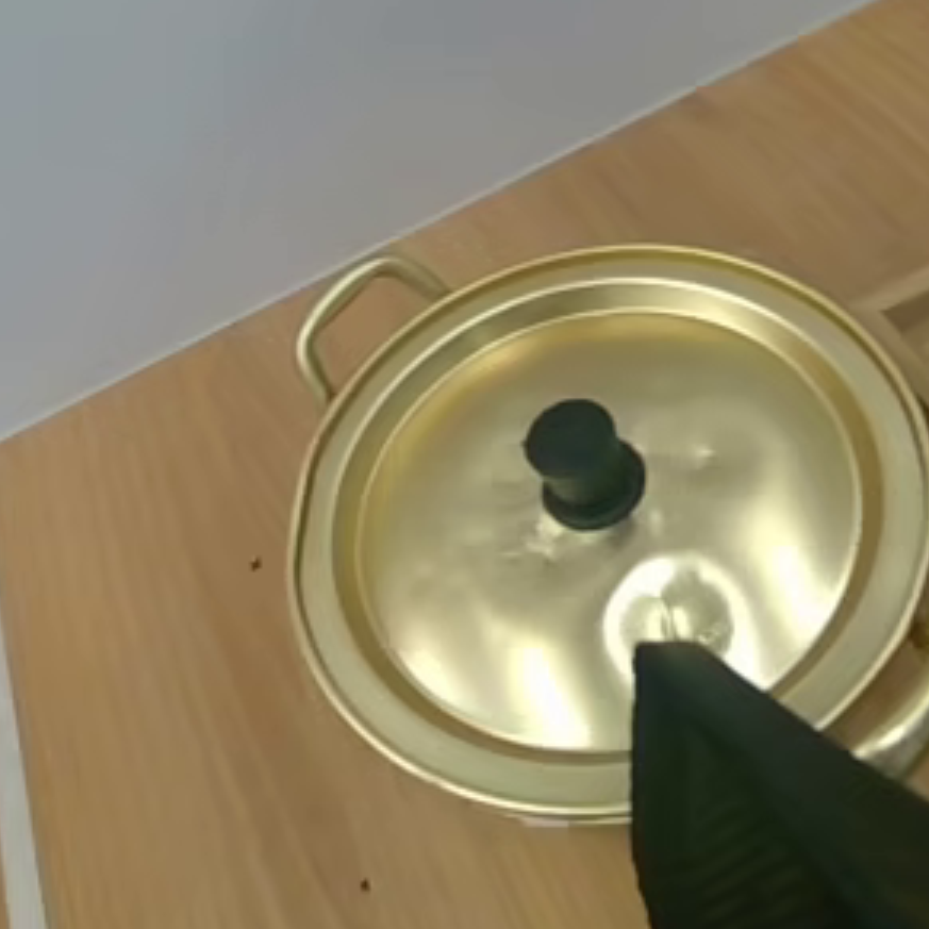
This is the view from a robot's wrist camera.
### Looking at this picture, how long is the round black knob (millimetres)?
33

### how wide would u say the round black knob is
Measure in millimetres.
22

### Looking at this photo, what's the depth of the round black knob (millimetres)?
302

